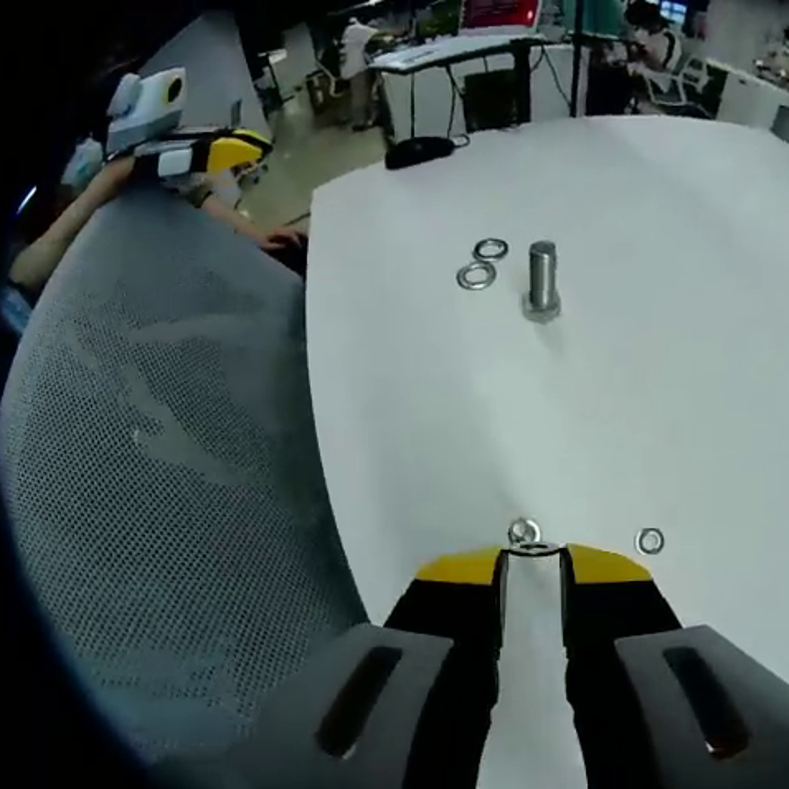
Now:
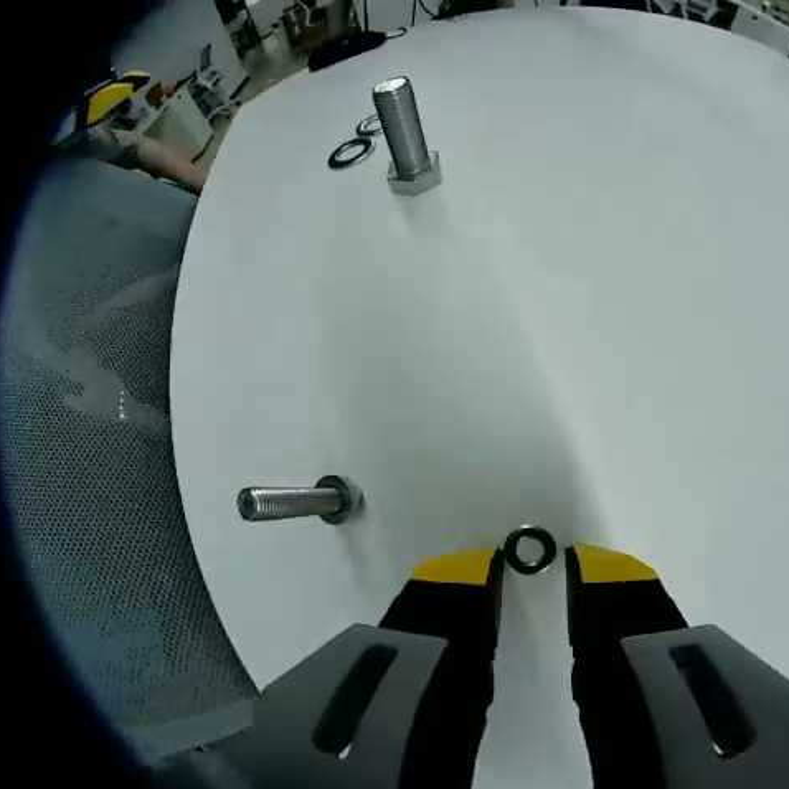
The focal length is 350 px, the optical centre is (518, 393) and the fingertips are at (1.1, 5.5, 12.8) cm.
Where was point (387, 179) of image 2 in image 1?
[521, 307]
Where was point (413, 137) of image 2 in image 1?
[549, 284]
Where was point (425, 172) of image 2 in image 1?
[552, 307]
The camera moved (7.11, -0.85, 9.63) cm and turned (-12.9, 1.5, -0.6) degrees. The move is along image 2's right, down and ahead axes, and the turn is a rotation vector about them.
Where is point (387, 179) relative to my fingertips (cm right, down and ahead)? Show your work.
In image 1: (521, 307)
Lens distortion: too large to triangulate
Estimated depth ≈ 16.2 cm
Right of the camera ≈ -7.5 cm
Down from the camera ≈ -12.3 cm
Offset = (right, down, depth) − fingertips = (-7.5, -12.3, 16.2) − (1.1, 5.5, 12.8) = (-8.6, -17.8, 3.4) cm
Between the fingers? no
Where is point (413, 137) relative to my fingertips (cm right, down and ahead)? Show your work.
In image 1: (549, 284)
Lens distortion: too large to triangulate
Estimated depth ≈ 13.5 cm
Right of the camera ≈ -5.3 cm
Down from the camera ≈ -12.9 cm
Offset = (right, down, depth) − fingertips = (-5.3, -12.9, 13.5) − (1.1, 5.5, 12.8) = (-6.4, -18.4, 0.7) cm
Between the fingers? no
